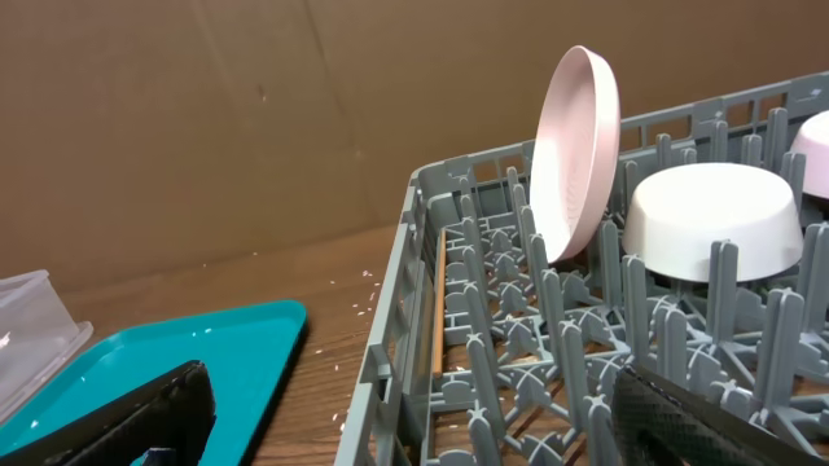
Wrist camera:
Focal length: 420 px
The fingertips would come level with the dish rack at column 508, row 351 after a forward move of 19.4 centimeters.
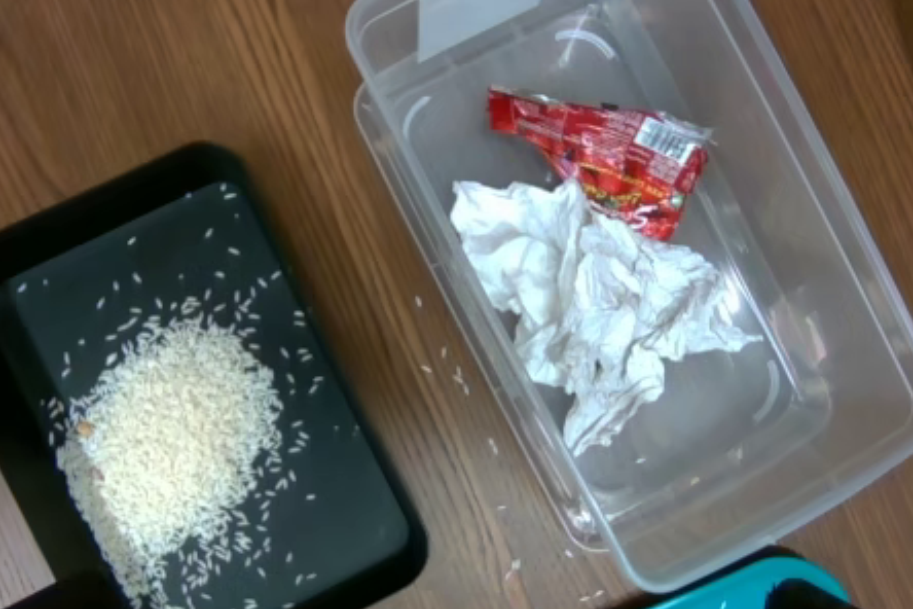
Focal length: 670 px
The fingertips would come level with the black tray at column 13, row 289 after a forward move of 29.8 centimeters.
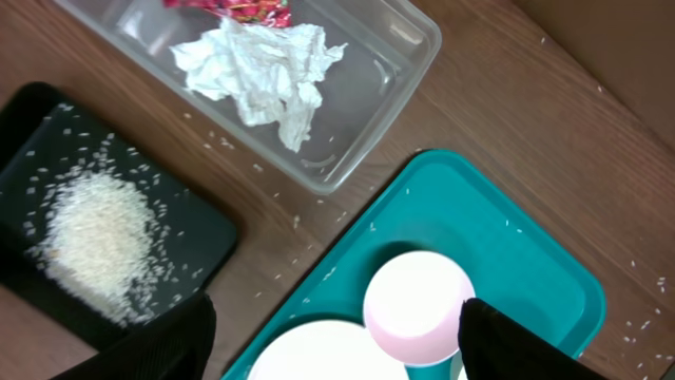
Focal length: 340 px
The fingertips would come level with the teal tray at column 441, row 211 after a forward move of 28.8 centimeters.
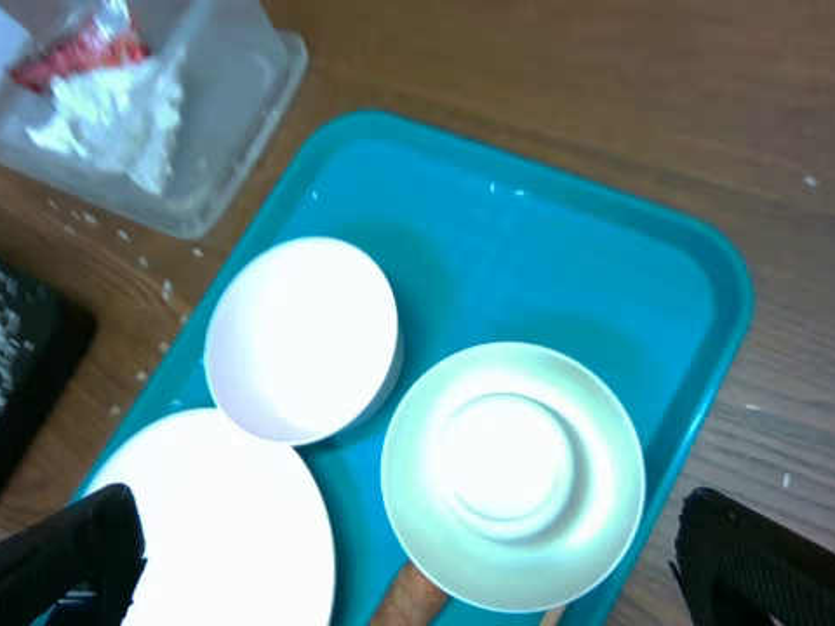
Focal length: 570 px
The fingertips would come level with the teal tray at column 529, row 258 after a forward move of 25.1 centimeters.
